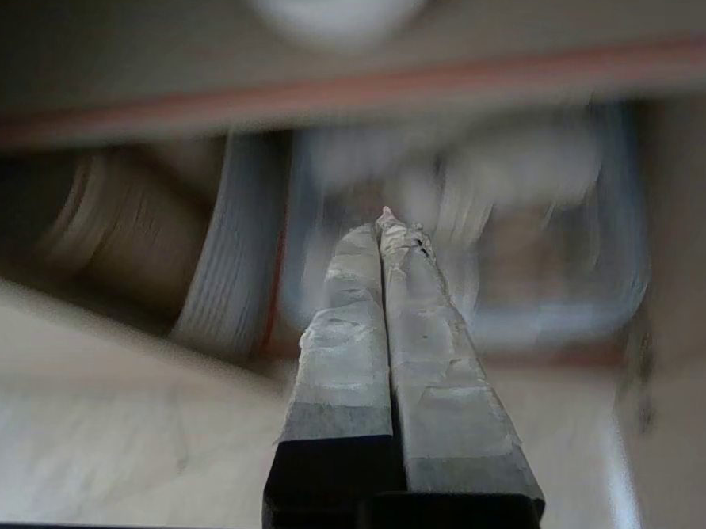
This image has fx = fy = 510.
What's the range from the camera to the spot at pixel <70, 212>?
Maybe 41.8 cm.
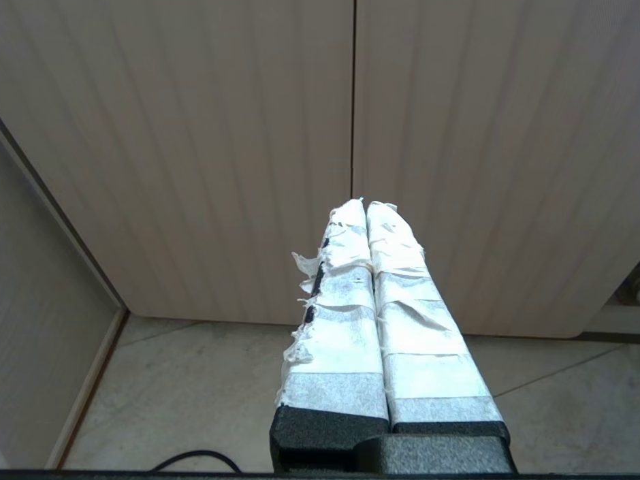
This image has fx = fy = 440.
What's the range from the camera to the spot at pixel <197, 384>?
Maybe 84.9 cm.
